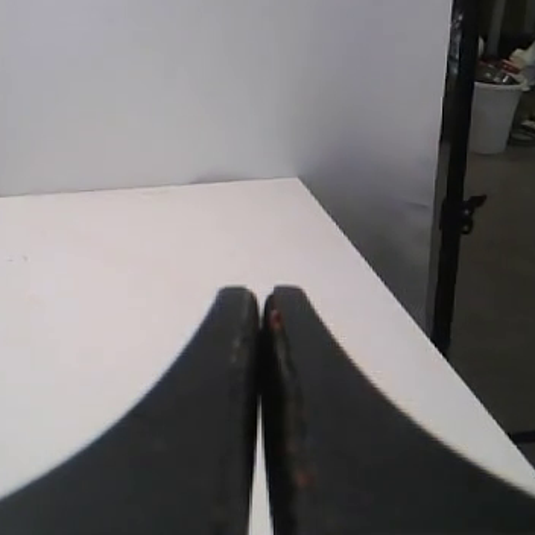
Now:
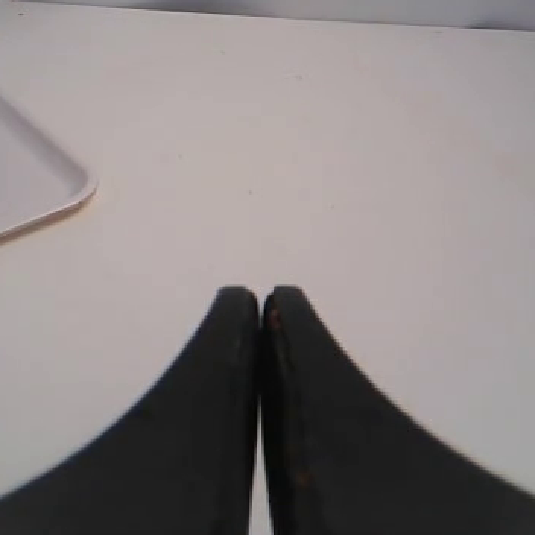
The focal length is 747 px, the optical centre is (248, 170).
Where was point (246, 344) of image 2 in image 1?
on the gripper
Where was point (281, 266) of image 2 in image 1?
[8, 476]
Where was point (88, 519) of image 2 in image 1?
on the gripper
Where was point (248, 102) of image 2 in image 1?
out of view
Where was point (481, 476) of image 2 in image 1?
on the gripper
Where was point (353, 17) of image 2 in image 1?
[78, 188]
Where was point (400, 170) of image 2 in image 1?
[131, 341]
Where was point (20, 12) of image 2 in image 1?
out of view
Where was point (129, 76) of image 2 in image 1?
out of view
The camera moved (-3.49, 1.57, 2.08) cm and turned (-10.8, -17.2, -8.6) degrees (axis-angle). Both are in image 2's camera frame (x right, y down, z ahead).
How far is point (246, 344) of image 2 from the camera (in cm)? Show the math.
Match in image 1: it moves with the camera, so can't triangulate
Estimated depth ≈ 9.6 cm
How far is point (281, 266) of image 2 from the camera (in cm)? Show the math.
Match in image 1: (8, 476)
Lens distortion: small
With the camera's turn undone = (8, 476) rotated by (10.8, 17.2, 8.6) degrees = (218, 291)
Disparity in x = 218 - 281 = -63 px
Pixels from centre = 218 - 248 = -30 px
Depth = (focal length × move right - pixels from centre × move ahead) / disparity = (747 × (-3.49) - (-30) × 2.08) / (-63) = (-2607.03 - (-62.4)) / (-63) = -2544.63 / (-63) = 40.4 cm
